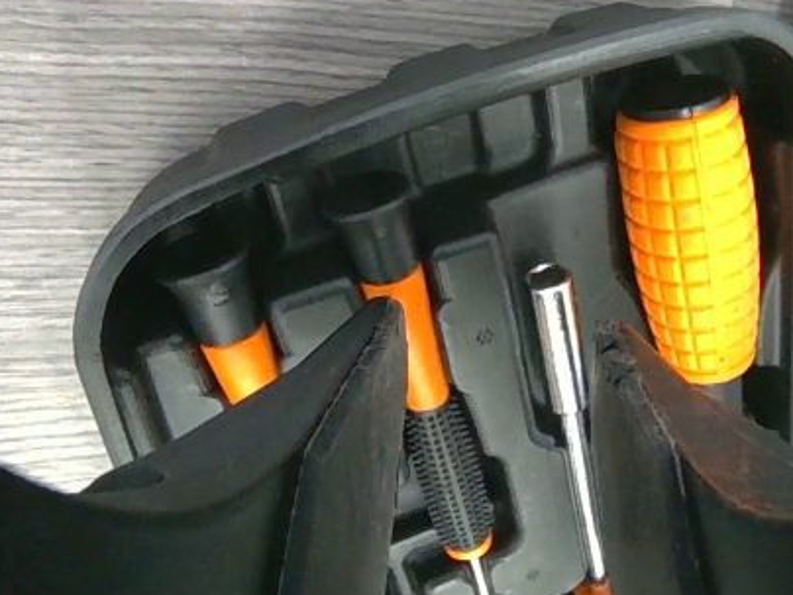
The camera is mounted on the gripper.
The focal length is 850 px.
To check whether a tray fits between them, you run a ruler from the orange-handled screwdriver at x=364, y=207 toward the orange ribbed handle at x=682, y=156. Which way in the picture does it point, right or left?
right

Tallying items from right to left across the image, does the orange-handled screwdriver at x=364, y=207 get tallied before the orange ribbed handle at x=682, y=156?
no

